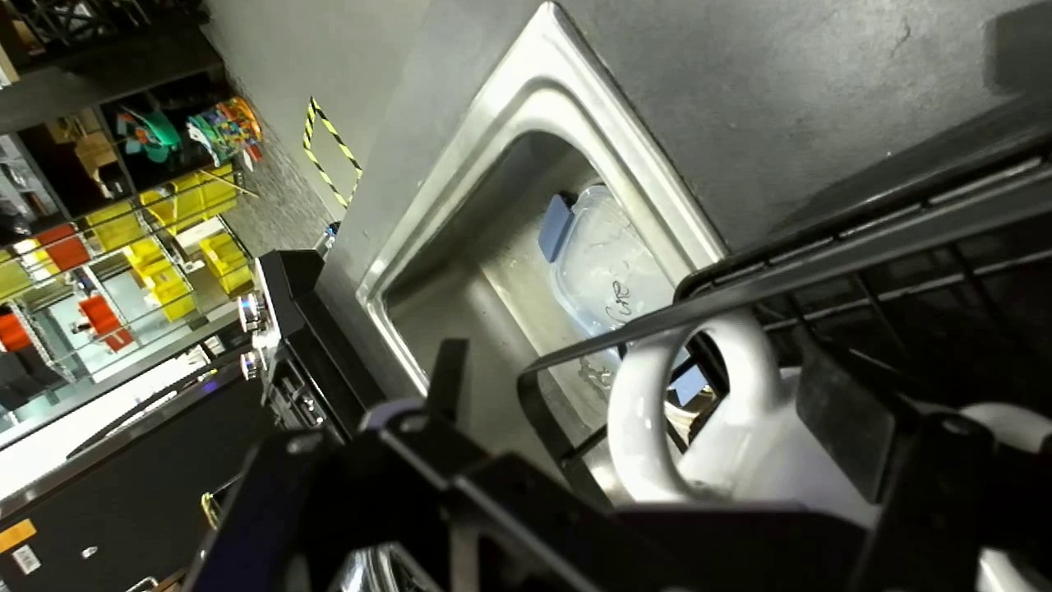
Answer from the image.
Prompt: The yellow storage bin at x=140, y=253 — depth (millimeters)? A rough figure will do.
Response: Approx. 4884 mm

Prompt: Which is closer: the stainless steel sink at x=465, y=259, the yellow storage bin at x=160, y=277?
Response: The stainless steel sink

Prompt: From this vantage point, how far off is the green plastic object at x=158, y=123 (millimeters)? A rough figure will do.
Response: Approx. 3418 mm

